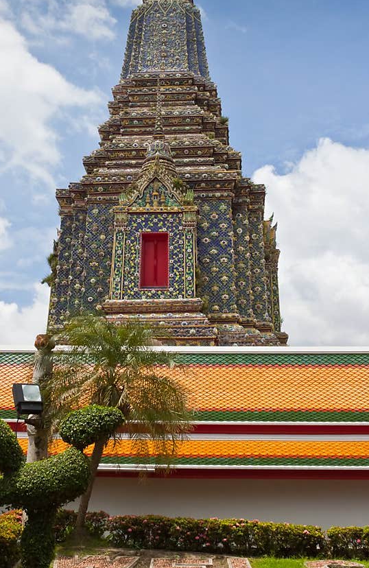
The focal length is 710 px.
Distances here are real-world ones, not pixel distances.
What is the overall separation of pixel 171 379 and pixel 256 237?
989 cm

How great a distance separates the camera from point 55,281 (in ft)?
66.3

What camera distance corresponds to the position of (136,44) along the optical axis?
83.9 feet

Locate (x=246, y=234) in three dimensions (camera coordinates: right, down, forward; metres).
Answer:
(1.79, -1.43, 20.42)

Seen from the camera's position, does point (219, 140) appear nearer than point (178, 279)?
No

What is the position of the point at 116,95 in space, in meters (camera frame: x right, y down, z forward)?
(-2.32, -6.48, 23.89)

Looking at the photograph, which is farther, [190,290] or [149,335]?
[190,290]

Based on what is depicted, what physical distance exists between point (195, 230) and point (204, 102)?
7.55 m

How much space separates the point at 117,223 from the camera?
18.2 meters

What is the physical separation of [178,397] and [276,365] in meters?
3.14

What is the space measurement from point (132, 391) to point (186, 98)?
49.7 feet

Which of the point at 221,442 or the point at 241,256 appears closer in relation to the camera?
the point at 221,442

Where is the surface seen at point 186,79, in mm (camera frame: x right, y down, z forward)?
(84, -6939, 23555)

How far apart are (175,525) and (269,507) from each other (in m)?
2.10

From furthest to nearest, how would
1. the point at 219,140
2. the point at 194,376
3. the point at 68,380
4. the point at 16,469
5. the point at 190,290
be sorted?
the point at 219,140
the point at 190,290
the point at 194,376
the point at 68,380
the point at 16,469

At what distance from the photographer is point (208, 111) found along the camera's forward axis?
24.0 meters

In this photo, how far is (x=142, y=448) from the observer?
1041 centimetres

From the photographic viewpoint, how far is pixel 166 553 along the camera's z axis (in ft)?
31.7

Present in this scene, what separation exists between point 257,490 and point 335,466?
4.26 feet

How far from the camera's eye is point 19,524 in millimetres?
9198

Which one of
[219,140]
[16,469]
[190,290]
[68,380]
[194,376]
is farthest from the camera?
[219,140]

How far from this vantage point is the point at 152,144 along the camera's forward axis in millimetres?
20074

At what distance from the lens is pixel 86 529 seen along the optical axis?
10.2 metres
